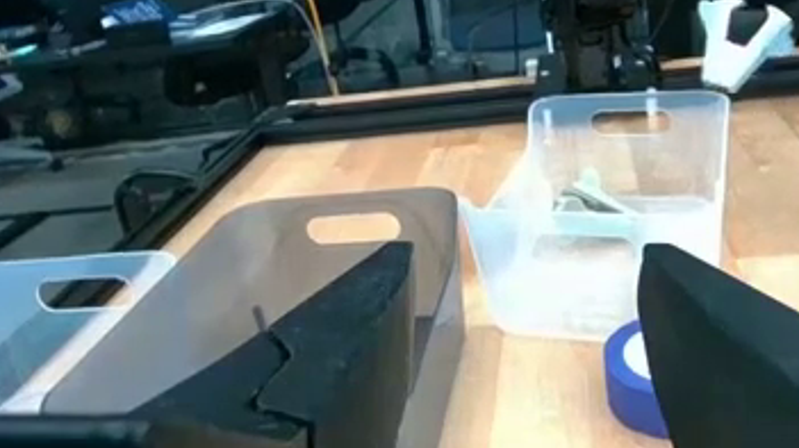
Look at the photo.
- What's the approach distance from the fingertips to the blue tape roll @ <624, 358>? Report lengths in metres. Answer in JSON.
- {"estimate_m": 0.212}
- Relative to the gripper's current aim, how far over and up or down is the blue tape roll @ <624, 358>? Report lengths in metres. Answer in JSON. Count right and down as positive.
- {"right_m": 0.072, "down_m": 0.169}
